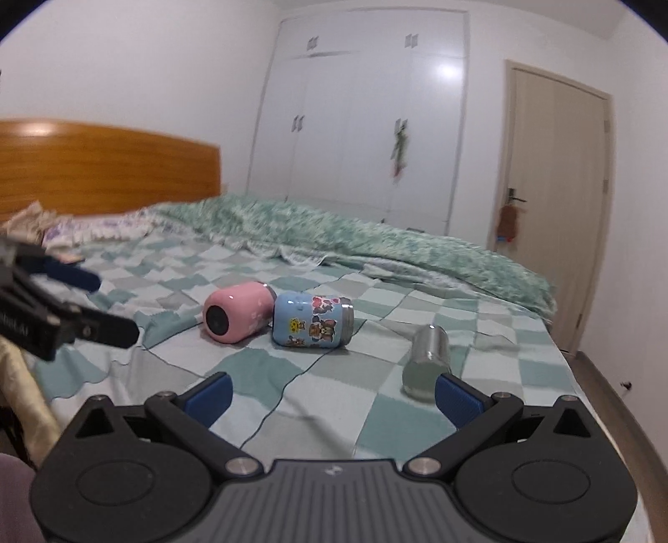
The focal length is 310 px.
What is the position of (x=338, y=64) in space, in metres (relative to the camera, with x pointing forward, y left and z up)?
(2.003, -0.025, 1.937)

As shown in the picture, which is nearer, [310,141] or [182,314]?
[182,314]

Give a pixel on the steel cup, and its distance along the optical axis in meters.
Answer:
[425, 358], 0.374 meters

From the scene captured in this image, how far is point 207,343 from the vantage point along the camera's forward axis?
0.43m

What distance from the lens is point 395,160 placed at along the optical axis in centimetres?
205.4

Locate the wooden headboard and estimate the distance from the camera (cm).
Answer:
[107,166], 121.2 cm

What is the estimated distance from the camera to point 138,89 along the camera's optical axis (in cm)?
126.7

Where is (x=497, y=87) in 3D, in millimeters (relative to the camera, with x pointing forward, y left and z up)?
(1631, -1175, 1554)

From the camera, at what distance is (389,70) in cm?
188.4

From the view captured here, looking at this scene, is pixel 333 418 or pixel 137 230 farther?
pixel 137 230

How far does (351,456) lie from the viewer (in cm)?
24.5

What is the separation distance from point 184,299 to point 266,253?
0.54 metres

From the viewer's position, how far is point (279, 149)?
93.04 inches

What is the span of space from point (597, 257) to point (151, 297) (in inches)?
99.33

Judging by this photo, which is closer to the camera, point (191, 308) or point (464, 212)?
point (191, 308)

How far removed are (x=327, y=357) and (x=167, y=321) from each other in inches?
10.19

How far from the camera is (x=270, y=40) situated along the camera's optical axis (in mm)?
2062

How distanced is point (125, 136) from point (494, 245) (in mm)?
2434

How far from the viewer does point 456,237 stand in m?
2.02
